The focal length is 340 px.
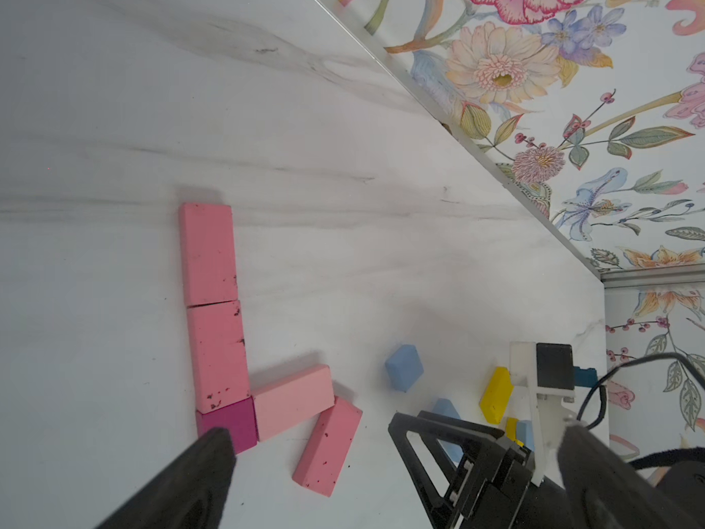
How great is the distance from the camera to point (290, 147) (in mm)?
291

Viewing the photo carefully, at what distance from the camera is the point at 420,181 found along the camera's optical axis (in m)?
0.384

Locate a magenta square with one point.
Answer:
[230,424]

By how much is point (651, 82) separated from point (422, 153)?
0.287m

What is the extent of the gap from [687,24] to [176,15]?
0.465 meters

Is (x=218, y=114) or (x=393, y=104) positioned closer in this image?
(x=218, y=114)

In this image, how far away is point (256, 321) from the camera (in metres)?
0.261

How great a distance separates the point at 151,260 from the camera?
0.227 meters

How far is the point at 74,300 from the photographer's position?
8.08 inches

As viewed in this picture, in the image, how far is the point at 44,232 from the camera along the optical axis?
0.661 feet

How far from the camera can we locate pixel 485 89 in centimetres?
42.3

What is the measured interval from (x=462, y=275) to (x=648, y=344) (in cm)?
62.9

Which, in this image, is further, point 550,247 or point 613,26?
point 550,247

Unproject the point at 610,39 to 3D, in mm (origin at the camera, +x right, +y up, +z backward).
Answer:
(280, 229, -330)

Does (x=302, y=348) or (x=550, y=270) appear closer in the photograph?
(x=302, y=348)

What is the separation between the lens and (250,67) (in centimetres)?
27.8

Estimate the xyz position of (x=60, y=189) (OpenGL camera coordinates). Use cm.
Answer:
(-15.4, 3.8, -20.7)

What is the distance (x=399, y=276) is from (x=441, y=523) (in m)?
0.195

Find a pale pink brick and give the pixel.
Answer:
[293,404]
